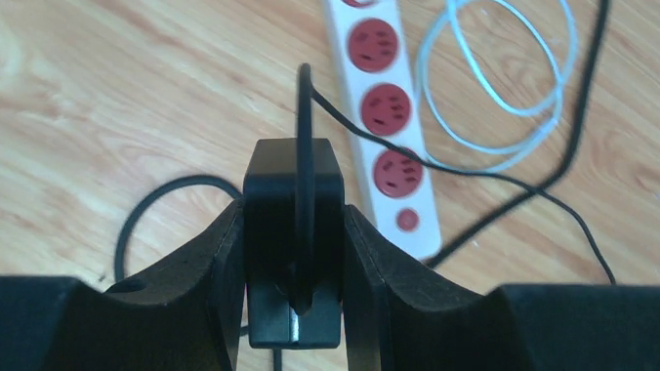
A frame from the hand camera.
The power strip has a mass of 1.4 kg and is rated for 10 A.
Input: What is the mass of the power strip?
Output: The power strip has a mass of 1.4 kg.
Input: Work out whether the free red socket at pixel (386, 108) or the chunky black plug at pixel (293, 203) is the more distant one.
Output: the free red socket
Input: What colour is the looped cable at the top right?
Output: Light blue
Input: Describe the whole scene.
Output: A dark gripper holds a glossy black block with a black cable near it, above a wood-grain surface. A white power strip with round red sockets lies on the surface. Black cables and a coiled light blue cable are spread around it.
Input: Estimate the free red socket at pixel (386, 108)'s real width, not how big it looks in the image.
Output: ~3.5 centimetres
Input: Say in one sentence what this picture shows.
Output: A gripper holds a black block over a wooden surface with a power strip and several cables on it.
